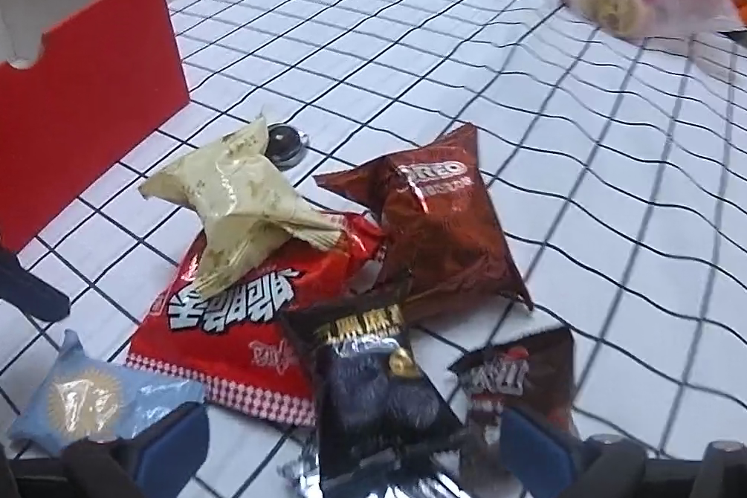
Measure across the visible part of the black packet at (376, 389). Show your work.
Real size ≈ 6.4 cm
Opposite edges: (354, 295), (396, 472)
Apparent size = sqrt((396 - 354)^2 + (472 - 295)^2) = 182 px
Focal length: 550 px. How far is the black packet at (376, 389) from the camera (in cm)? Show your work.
Depth = focal length * real size / apparent size = 550 * 6.4 / 182 = 19.3 cm
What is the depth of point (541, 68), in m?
0.39
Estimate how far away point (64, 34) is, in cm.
26.1
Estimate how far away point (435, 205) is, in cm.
22.6
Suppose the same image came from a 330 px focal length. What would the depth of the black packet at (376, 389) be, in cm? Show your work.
Depth = focal length * real size / apparent size = 330 * 6.4 / 182 = 11.6 cm
